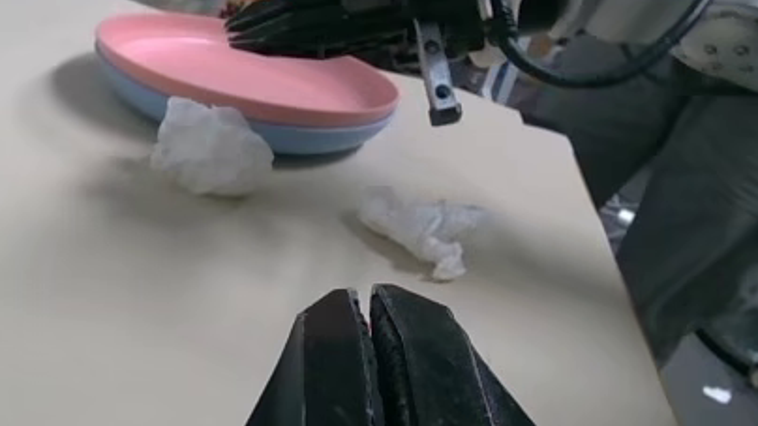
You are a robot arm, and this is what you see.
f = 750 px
The real-world width of the white tissue at (207, 151) is close to 5.7 centimeters.
The depth of the white tissue at (207, 151) is 35.6 centimeters.
The scene depth at the light blue plate at (286, 137) is 40.9 centimeters.
